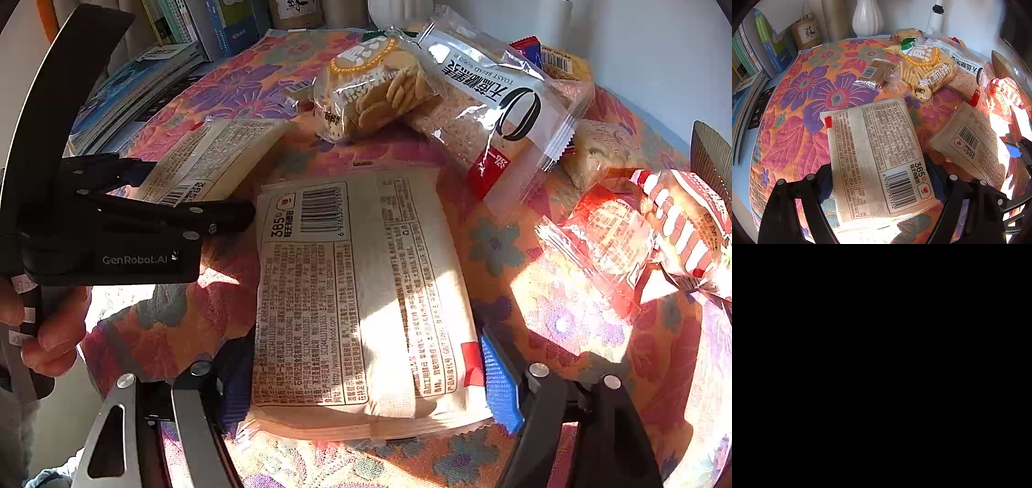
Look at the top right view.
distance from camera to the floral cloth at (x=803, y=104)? Depth: 15.3 cm.
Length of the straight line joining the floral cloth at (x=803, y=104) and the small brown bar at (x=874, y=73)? 12.4 cm or so.
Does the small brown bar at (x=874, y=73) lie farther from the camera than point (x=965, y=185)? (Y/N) Y.
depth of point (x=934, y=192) The camera is 7.3 cm from point (x=934, y=192).
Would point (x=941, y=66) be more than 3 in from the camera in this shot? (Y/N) Y.
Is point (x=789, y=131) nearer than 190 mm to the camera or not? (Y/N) Y.
